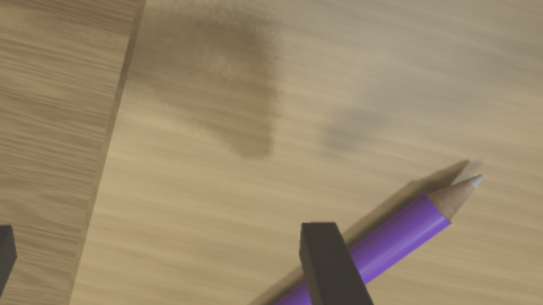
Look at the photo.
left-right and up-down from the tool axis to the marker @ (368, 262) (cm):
right: 6.2; down: 2.4
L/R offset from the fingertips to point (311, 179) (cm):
right: 4.4
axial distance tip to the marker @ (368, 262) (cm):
2.1
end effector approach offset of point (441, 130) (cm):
3.2
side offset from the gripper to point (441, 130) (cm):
right: 8.1
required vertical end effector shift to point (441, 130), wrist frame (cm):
up: 1.4
